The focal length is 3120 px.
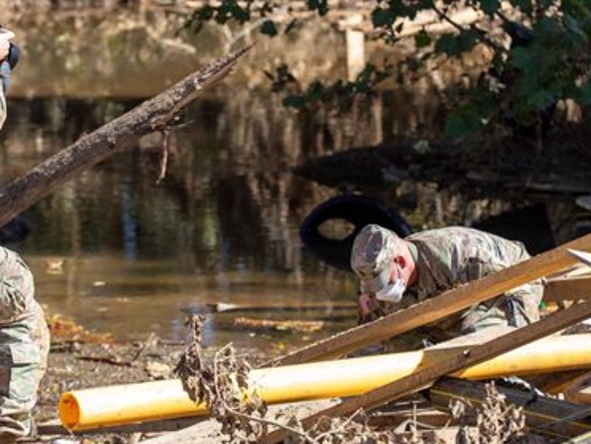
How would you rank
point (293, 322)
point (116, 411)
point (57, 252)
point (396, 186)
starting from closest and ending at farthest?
point (116, 411) → point (293, 322) → point (57, 252) → point (396, 186)

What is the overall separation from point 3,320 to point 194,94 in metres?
4.94

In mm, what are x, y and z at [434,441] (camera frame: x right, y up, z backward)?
(373, -589, -8400)

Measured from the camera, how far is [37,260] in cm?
2276

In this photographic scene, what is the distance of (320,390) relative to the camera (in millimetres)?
10084

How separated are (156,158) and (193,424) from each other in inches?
794

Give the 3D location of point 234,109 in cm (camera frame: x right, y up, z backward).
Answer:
(-71, 131, -3622)

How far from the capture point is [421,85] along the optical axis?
38723 mm

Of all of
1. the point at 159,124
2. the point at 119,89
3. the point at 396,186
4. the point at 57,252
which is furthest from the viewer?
the point at 119,89

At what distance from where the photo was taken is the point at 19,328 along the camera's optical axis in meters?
10.3

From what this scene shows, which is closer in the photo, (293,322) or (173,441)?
(173,441)

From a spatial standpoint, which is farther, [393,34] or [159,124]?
[393,34]

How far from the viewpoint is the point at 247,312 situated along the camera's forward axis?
787 inches

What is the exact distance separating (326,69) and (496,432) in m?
32.9

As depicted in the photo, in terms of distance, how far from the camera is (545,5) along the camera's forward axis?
22.1m

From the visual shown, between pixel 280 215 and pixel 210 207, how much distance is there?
78 cm

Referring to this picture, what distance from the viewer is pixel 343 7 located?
49.5 meters

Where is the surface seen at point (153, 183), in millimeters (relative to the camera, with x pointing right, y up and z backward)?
(-1310, 351, -28706)

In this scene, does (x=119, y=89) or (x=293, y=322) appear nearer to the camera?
(x=293, y=322)

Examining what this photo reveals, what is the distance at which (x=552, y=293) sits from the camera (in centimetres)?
1290

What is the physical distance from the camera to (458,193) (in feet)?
90.4

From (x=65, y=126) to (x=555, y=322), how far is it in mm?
24641

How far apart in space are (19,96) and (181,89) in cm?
2337
